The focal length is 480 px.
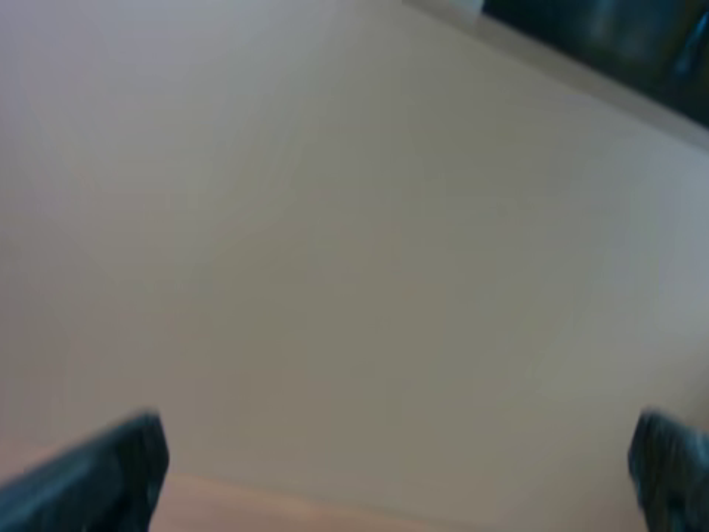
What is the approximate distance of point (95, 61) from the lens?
24.53 inches

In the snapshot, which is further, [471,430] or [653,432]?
[471,430]

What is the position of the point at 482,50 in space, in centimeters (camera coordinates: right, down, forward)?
(18.0, -30.2, 65.8)

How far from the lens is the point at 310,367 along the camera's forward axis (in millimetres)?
721

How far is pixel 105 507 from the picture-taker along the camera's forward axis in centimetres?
8.2

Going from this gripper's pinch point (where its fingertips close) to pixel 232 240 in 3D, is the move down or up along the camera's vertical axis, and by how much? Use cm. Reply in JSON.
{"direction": "up", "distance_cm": 7.0}

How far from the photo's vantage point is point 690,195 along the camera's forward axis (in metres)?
0.720

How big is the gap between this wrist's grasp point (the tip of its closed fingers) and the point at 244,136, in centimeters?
61.4

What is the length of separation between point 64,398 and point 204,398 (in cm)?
18.4

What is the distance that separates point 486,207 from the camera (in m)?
0.697

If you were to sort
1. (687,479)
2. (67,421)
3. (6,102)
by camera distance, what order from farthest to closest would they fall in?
(67,421) > (6,102) > (687,479)

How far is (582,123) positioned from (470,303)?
1.048 ft

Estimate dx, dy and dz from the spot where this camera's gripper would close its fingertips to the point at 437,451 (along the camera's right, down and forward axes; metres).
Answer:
(0.127, 0.265, 0.668)

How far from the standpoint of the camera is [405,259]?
2.305 feet

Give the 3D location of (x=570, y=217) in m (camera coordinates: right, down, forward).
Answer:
(0.335, -0.074, 0.711)

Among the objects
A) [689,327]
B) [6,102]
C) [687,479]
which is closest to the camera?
[687,479]

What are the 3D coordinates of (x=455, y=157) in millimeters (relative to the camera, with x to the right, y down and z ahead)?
(147, -156, 680)

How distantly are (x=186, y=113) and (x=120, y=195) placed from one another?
0.138 metres

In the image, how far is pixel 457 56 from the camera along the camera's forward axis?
0.656 metres

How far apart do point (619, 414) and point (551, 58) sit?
1.947ft

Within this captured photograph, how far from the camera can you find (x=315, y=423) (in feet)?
2.420

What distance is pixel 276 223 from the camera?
67.8cm

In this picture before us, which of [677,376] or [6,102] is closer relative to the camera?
[6,102]

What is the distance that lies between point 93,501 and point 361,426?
2.301 feet

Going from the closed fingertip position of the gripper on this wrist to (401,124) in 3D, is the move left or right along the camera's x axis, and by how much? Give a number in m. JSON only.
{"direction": "right", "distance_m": 0.057}

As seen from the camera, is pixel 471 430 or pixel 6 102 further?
pixel 471 430
